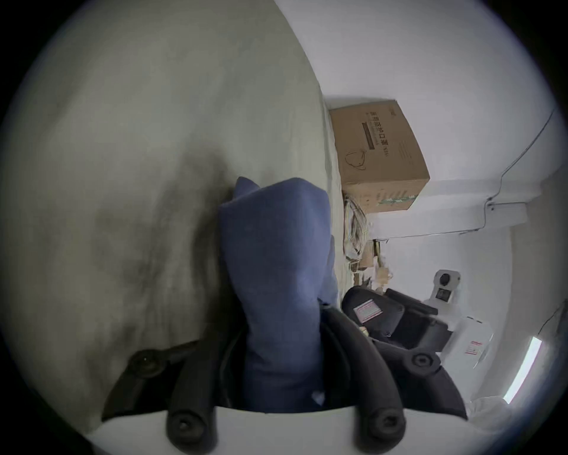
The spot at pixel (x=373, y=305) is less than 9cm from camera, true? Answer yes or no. no
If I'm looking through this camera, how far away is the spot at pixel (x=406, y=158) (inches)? Looks like 26.7in.
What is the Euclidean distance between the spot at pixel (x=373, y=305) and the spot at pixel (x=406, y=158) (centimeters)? My estimate is 89.6cm.
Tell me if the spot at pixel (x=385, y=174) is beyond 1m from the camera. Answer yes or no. no
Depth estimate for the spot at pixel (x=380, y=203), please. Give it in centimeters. About 98.4cm from the camera.
